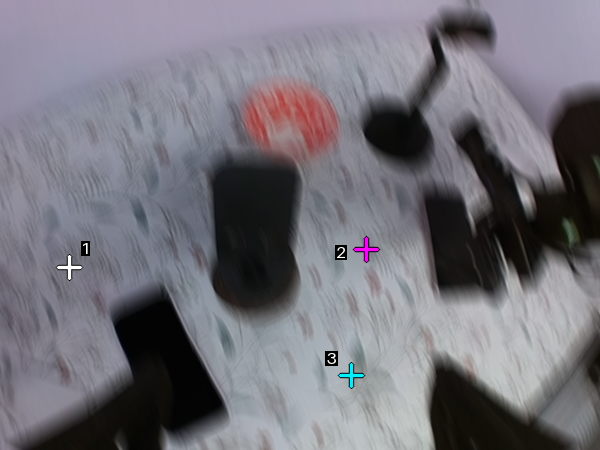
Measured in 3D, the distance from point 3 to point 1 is 34.1 centimetres.
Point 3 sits 30.9 centimetres from the camera.
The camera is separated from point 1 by 30.6 centimetres.
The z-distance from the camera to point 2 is 37.1 centimetres.
